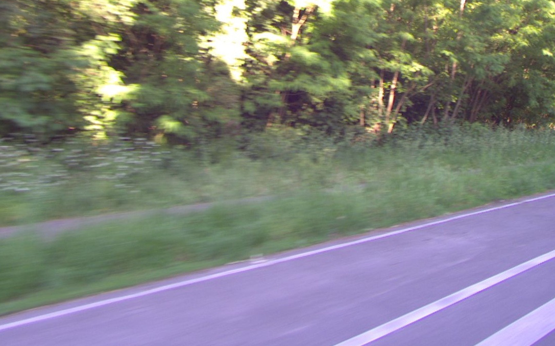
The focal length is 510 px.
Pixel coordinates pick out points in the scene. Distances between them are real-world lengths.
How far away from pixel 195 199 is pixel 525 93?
71.3 feet

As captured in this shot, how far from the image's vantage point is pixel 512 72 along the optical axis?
2166cm

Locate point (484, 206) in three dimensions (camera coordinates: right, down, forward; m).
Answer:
(3.64, 0.55, 9.19)

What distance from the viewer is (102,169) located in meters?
9.27

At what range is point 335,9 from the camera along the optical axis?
13152 mm

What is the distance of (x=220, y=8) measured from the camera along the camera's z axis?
50.2ft

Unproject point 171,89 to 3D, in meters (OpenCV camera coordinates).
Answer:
(-2.60, -1.96, 12.18)

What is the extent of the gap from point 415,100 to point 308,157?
8.72 m

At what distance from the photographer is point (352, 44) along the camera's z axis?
49.6 ft

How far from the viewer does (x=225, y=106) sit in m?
15.4

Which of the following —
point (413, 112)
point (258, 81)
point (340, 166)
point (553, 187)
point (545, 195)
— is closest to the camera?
point (545, 195)

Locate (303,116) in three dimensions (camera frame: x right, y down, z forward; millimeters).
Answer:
(864, -1835, 16882)

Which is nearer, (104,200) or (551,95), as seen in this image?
(104,200)

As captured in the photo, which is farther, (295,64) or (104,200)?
(295,64)

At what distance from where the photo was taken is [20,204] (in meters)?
7.85

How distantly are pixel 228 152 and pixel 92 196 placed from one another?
5.84 metres

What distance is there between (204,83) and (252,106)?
1.50m

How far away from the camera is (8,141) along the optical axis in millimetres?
10026

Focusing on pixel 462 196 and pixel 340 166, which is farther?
pixel 340 166

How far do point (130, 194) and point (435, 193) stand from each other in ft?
17.8

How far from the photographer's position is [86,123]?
11285mm

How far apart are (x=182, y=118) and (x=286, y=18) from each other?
5.99 m

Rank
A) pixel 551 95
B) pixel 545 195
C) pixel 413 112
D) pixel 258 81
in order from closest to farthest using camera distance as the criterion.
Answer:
pixel 545 195 → pixel 258 81 → pixel 413 112 → pixel 551 95
